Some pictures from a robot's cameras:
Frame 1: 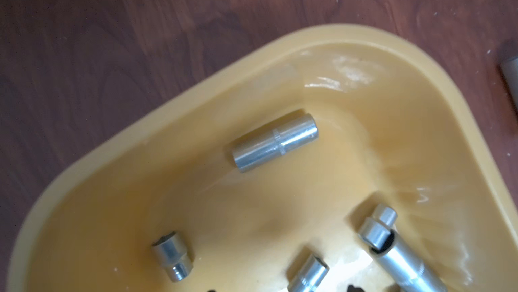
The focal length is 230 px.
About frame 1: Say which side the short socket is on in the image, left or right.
Left.

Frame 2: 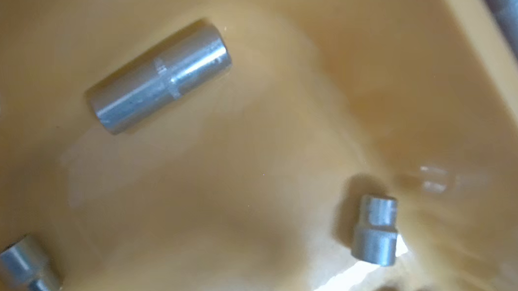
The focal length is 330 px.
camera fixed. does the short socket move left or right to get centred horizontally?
Left.

